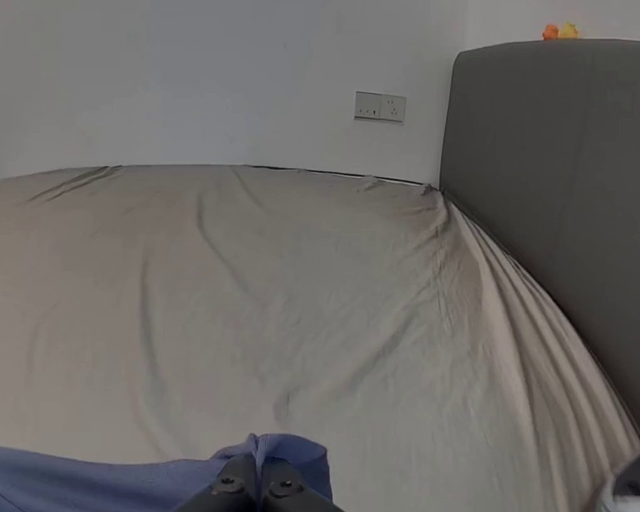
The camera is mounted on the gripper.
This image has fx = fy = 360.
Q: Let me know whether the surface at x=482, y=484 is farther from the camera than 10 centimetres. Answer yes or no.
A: yes
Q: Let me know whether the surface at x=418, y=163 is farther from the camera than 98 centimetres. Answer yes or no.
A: yes
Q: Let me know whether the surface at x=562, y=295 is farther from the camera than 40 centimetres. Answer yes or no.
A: yes
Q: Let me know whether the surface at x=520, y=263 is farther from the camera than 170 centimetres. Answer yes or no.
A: no
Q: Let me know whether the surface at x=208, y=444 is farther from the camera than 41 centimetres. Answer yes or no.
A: no
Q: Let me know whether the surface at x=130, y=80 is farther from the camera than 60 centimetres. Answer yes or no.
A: yes
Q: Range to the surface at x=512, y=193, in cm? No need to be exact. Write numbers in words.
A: seventy-seven centimetres
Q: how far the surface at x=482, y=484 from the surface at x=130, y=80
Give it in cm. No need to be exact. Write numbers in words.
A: one hundred forty-six centimetres
